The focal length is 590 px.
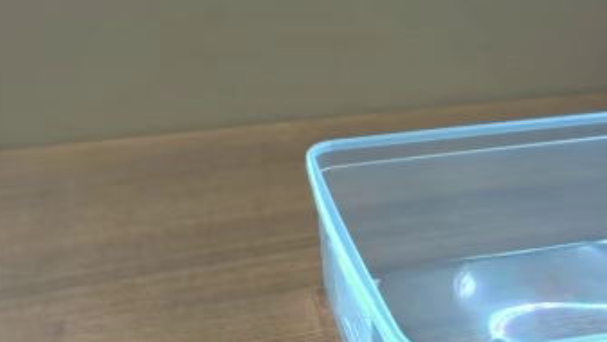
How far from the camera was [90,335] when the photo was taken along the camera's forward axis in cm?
34.8

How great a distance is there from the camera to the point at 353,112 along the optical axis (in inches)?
25.56

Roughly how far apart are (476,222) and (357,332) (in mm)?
129

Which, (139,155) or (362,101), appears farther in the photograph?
(362,101)

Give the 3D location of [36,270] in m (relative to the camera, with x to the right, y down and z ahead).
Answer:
(-0.189, 0.071, 0.405)

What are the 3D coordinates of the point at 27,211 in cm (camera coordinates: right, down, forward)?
(-22.9, 3.4, 47.4)

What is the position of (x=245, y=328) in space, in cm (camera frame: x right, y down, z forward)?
(-3.5, 9.5, 35.2)

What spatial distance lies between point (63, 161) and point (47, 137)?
4.9cm

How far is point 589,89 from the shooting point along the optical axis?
0.700 meters

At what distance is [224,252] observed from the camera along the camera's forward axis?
422mm

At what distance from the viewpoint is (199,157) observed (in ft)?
1.826

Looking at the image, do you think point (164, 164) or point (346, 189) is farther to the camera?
point (164, 164)

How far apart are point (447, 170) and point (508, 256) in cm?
9.3

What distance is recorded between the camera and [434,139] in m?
0.342

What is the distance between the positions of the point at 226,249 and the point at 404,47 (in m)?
0.322

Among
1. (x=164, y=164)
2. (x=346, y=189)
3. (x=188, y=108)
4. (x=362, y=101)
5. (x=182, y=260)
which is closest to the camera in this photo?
(x=346, y=189)

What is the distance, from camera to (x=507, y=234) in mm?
386

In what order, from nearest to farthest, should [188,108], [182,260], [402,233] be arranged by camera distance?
[402,233], [182,260], [188,108]

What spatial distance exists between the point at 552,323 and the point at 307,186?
22.5cm

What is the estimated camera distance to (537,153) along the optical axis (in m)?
0.363

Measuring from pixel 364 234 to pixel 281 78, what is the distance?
29.6 centimetres

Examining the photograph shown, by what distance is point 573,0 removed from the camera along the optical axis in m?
0.645

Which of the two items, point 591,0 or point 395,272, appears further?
point 591,0
